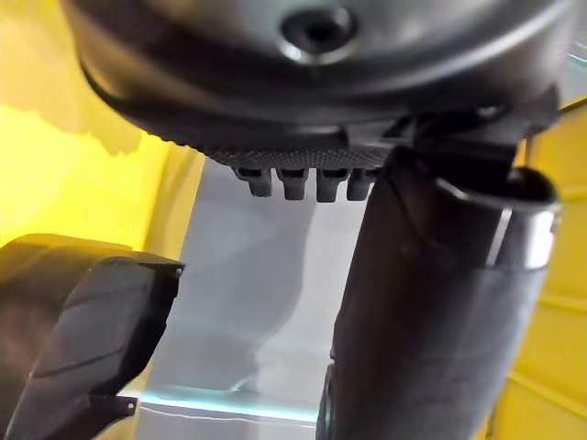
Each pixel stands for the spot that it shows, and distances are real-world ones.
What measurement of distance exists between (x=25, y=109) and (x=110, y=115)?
0.262ft

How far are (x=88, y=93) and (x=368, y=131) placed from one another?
0.196 m

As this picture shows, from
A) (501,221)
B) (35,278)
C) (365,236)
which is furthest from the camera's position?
(35,278)

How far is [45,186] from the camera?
0.150 metres

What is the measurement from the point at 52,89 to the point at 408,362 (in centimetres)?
20.0

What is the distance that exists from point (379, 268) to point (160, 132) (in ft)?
0.194

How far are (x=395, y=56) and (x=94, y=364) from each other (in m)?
0.287

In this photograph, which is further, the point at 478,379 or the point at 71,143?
the point at 71,143

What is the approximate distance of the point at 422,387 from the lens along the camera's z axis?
54 millimetres

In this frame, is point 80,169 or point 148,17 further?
point 80,169

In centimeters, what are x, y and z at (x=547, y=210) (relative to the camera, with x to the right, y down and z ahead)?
(3.8, -0.4, 4.4)

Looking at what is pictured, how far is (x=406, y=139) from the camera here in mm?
58

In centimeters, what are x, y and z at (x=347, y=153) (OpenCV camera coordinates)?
(1.0, -2.0, 6.9)

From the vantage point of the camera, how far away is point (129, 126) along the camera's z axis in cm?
23.0

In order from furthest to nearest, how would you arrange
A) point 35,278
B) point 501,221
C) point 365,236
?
point 35,278, point 365,236, point 501,221

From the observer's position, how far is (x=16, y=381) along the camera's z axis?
11.2cm

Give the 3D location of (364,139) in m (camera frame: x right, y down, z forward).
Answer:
(0.013, -0.021, 0.060)

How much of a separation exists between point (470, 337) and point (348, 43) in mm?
54

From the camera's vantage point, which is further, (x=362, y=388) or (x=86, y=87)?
(x=86, y=87)

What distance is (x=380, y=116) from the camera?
0.177 feet

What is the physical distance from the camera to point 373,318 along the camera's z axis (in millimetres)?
59

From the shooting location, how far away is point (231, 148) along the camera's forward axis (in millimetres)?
70

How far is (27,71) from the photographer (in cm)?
12.3
